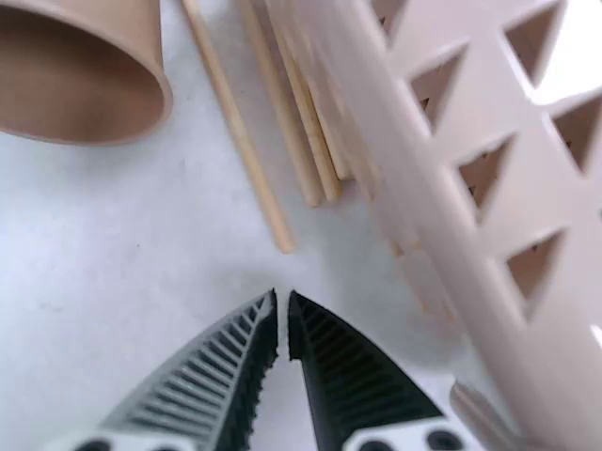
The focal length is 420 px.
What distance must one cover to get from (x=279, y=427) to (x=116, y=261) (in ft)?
0.298

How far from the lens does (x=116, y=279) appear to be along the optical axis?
17.1 cm

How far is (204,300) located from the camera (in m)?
0.164

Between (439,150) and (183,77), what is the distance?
0.431 feet

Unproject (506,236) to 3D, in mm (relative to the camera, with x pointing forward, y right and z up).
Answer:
(74, 35, -1)

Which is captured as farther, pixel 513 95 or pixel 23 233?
pixel 23 233

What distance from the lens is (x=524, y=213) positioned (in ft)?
0.241

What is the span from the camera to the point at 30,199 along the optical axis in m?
0.183

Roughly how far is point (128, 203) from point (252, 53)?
79 mm

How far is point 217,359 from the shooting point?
0.321ft

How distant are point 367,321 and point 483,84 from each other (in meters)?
0.097

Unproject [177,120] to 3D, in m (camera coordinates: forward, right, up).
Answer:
(0.173, -0.051, 0.043)

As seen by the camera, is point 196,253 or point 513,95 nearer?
point 513,95

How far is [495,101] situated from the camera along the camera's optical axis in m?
0.074

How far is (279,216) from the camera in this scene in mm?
159

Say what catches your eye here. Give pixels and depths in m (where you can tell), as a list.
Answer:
- chopsticks [240,141]: 0.163 m
- tipped basket [489,188]

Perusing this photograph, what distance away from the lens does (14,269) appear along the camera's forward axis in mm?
181
